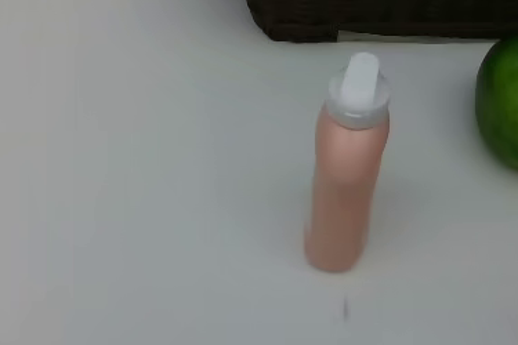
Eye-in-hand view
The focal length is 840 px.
Q: 1.6 cm: is the pink bottle wider than that? True or false?
A: true
Q: distance camera the pink bottle
Roughly is fine. Reply in plain English.
A: From the viewpoint of this photo, the pink bottle is 36 cm away.
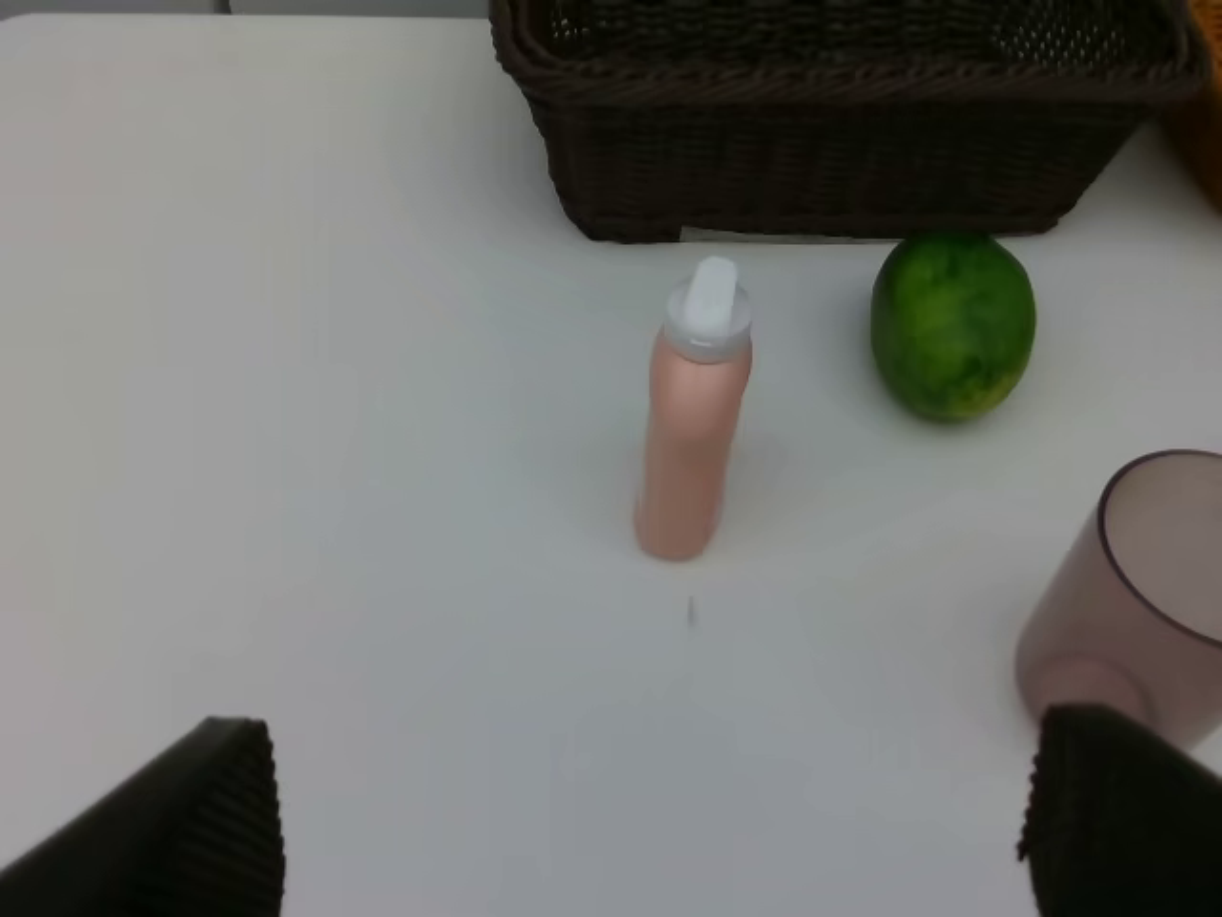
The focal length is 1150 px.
Q: 4 cm: is the green fruit wider than that? True or false?
A: true
Q: distance camera the pink bottle
Roughly is fine. Reply in plain English.
A: From the viewpoint of this photo, the pink bottle is 37 cm away.
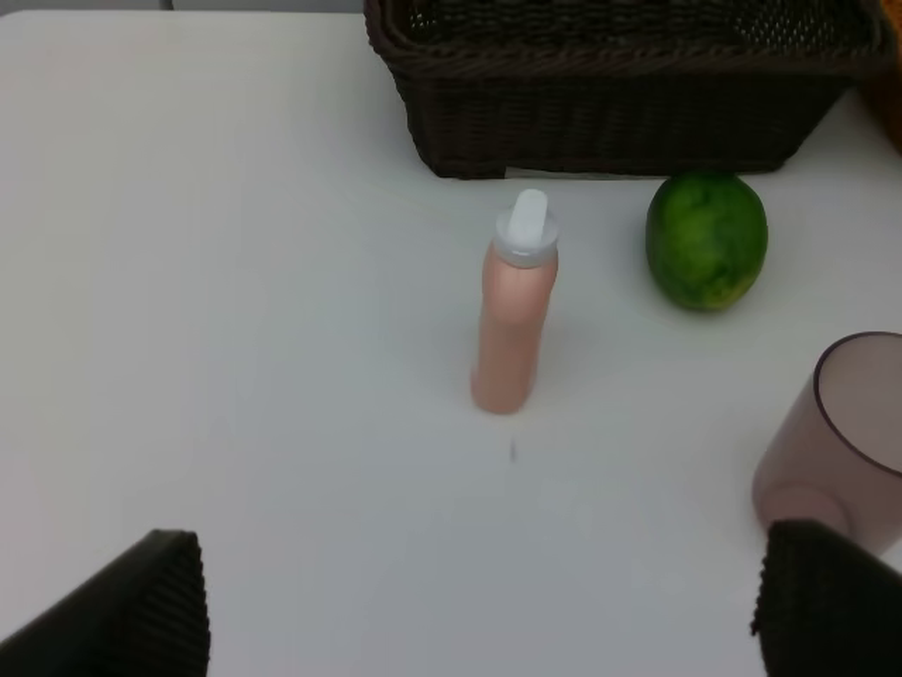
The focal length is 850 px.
Q: distance camera the green fruit
Roughly is fine. Reply in plain English.
A: From the viewpoint of this photo, the green fruit is 44 cm away.
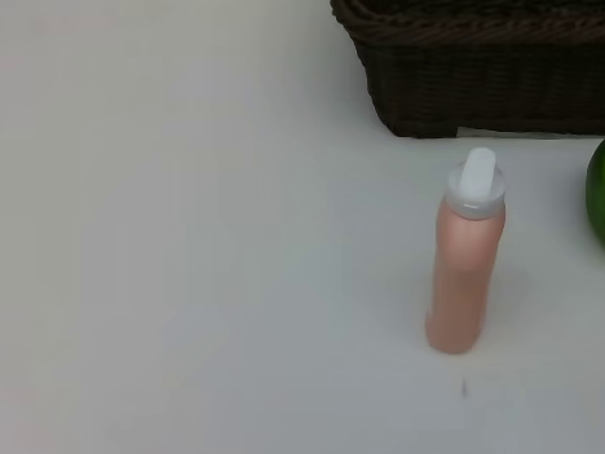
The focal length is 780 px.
Q: distance camera the pink bottle
Roughly is fine. Reply in plain English.
A: From the viewpoint of this photo, the pink bottle is 37 cm away.
